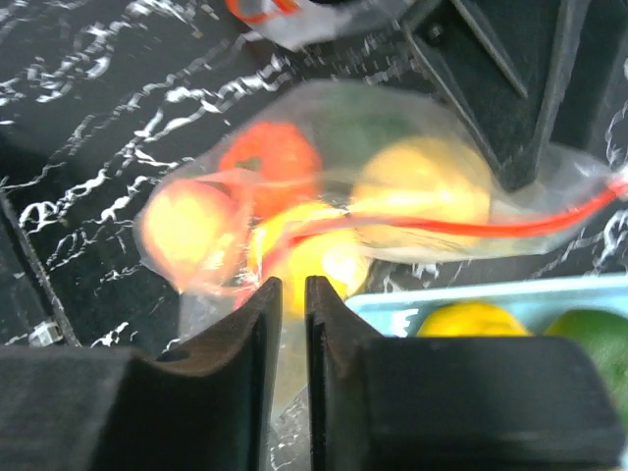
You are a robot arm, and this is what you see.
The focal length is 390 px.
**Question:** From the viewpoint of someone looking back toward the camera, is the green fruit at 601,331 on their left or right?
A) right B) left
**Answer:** B

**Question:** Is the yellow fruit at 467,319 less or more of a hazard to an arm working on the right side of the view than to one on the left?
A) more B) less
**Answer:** A

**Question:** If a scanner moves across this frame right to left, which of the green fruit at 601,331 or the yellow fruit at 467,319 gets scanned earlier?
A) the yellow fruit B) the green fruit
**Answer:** B

